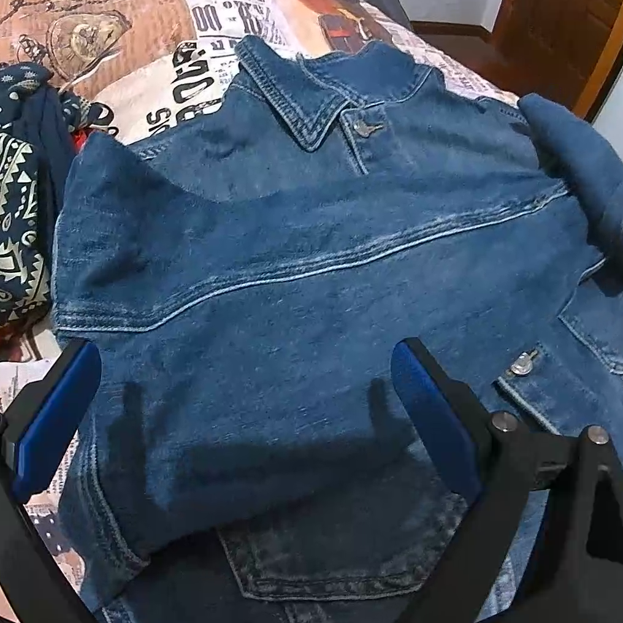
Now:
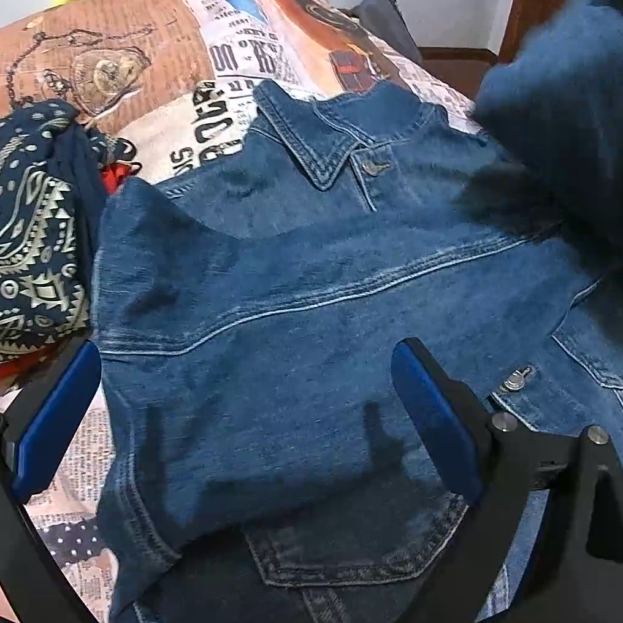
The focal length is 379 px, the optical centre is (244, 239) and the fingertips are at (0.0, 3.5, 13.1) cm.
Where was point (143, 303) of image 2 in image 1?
[106, 273]
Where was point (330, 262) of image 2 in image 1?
[318, 227]
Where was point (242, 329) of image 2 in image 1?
[218, 302]
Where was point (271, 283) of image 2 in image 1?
[253, 250]
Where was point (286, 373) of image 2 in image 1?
[268, 352]
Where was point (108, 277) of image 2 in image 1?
[68, 243]
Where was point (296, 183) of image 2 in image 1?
[281, 143]
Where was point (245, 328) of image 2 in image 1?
[221, 300]
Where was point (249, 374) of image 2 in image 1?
[226, 353]
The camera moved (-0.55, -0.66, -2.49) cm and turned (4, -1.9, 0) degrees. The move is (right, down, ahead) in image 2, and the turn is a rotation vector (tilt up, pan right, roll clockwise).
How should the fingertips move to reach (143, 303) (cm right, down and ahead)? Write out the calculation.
In image 1: (106, 273)
Lens distortion: too large to triangulate
Estimated depth ≈ 19.8 cm
Right of the camera ≈ -5.5 cm
Down from the camera ≈ 3.5 cm
From the fingertips = (right, down, depth) - fingertips = (-5.5, 3.5, 19.8) - (0.0, 3.5, 13.1) = (-5.5, 0.0, 6.7) cm
Would closing now pinch that exact spot? no
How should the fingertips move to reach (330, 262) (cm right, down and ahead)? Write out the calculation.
In image 1: (318, 227)
Lens distortion: small
Without the rotation = (318, 227) rotated by (-4, 1.9, 0) degrees = (331, 253)
Shift in y = 253 - 262 = -9 px, too small to triangulate
Estimated depth ≈ 24.2 cm
Right of the camera = (x - centre x) · depth / focal length = (330 - 244) · 24.2 / 379 = 5.5 cm
Down from the camera = (y - centre y) · depth / focal length = (262 - 239) · 24.2 / 379 = 1.5 cm
From the fingertips = (right, down, depth) - fingertips = (5.5, 1.5, 24.2) - (0.0, 3.5, 13.1) = (5.5, -2.0, 11.1) cm
Would closing now pinch that exact spot? no
